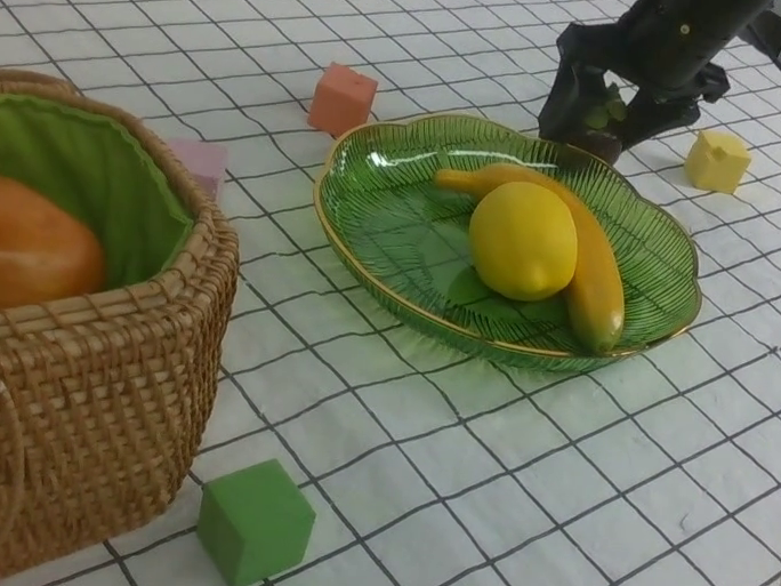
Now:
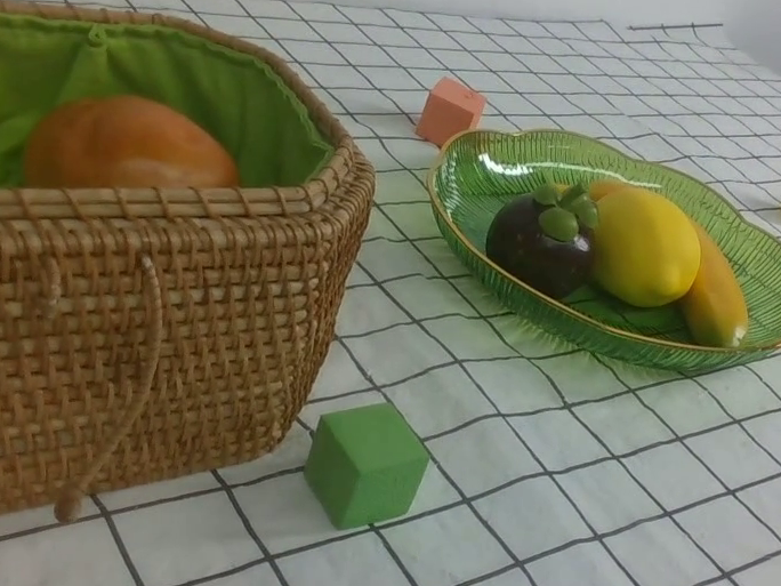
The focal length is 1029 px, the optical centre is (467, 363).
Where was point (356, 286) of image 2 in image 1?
[247, 312]
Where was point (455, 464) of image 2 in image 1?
[348, 502]
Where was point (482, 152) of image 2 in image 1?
[371, 149]
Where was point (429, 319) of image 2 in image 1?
[322, 342]
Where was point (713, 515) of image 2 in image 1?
[603, 522]
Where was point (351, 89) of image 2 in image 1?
[239, 77]
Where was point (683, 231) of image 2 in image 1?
[570, 230]
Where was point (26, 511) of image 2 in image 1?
out of view
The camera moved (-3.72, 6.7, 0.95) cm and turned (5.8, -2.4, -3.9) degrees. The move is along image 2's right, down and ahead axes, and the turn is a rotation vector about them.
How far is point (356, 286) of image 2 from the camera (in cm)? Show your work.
In image 1: (247, 312)
Lens distortion: small
Corrected for the turn = (247, 312) rotated by (-5.8, 2.4, 3.9) degrees = (292, 403)
Parallax in y = 403 - 286 = 117 px
Pixels from centre = 403 - 363 = 40 px
Depth = (focal length · move down - pixels from centre · move ahead) / parallax = (1029 · 6.7 - 40 · 0.95) / 117 = (6894.3 - 38) / 117 = 6856.3 / 117 = 58.6 cm
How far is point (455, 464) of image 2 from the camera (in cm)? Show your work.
In image 1: (348, 502)
Lens distortion: small
Corrected for the turn = (348, 502) rotated by (-5.8, 2.4, 3.9) degrees = (377, 602)
Parallax in y = 602 - 464 = 138 px
Pixels from centre = 602 - 363 = 239 px
Depth = (focal length · move down - pixels from centre · move ahead) / parallax = (1029 · 6.7 - 239 · 0.95) / 138 = (6894.3 - 227.05) / 138 = 6667.25 / 138 = 48.3 cm
